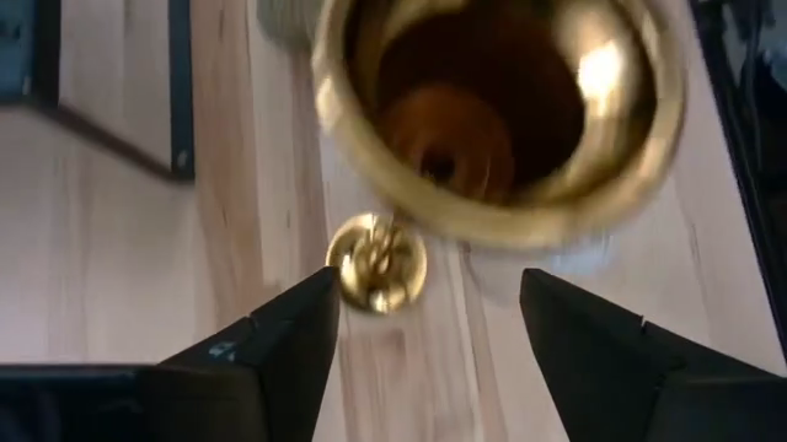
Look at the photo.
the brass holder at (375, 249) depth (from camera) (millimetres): 326
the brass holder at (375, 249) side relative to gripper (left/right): left
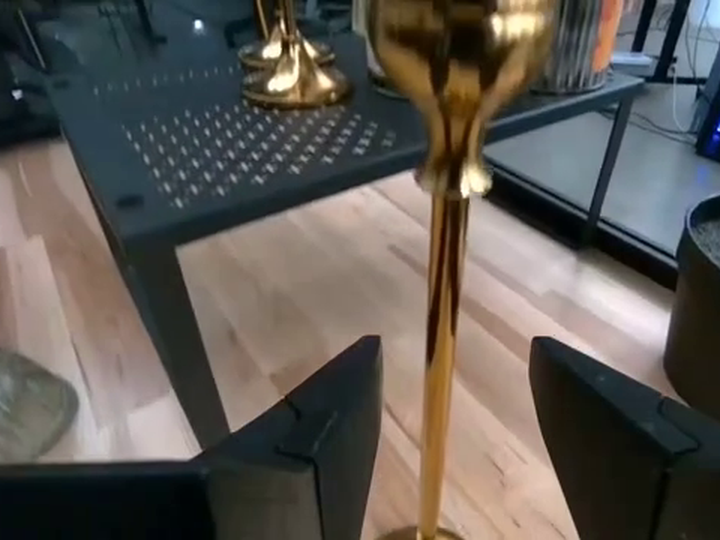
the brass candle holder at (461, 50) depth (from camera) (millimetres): 64
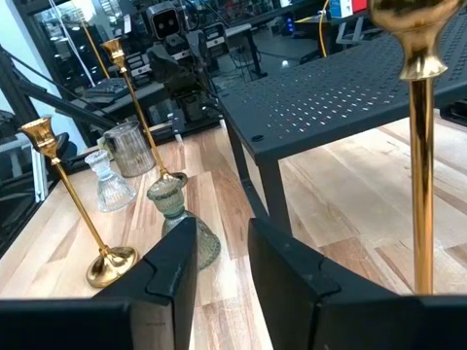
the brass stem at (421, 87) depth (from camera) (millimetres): 94
